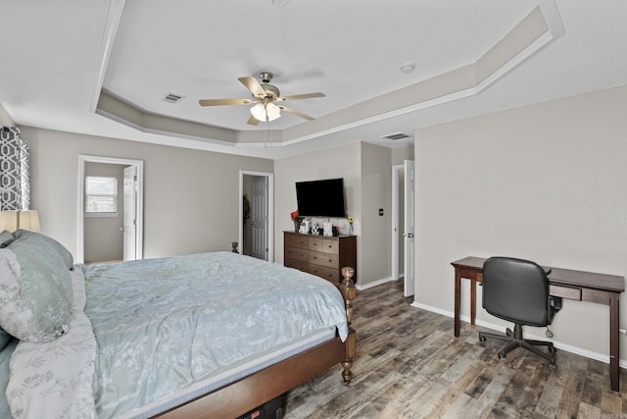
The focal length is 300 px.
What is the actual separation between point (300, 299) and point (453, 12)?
225 centimetres

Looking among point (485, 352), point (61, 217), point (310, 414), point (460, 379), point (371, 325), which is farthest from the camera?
point (61, 217)

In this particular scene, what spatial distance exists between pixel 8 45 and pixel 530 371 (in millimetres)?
4618

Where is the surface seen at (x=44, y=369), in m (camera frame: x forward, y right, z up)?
(1.16, -1.06, -0.63)

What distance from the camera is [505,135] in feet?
10.6

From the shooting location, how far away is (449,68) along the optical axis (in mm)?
2869

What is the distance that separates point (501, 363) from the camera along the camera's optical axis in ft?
8.51

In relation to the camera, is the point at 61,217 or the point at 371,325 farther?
the point at 61,217

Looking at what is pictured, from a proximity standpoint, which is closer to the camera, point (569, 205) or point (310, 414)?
point (310, 414)

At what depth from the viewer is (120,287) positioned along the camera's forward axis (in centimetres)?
222

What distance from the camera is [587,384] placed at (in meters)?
2.30

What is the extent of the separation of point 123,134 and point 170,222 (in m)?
1.56

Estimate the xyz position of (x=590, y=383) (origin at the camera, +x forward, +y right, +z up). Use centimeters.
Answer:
(232, 217, -136)

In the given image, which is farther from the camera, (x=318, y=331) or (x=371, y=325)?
(x=371, y=325)

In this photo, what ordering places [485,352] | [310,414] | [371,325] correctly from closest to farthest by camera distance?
[310,414]
[485,352]
[371,325]

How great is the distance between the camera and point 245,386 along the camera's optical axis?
1.73m

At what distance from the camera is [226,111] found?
4.15 m

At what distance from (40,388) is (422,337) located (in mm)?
3037

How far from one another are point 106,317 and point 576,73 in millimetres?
3677

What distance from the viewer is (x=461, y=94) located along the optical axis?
2.87 m

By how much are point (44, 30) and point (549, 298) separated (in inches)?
163

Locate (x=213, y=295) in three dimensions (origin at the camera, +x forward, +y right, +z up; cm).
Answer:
(200, -68, -58)

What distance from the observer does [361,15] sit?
2.08 meters
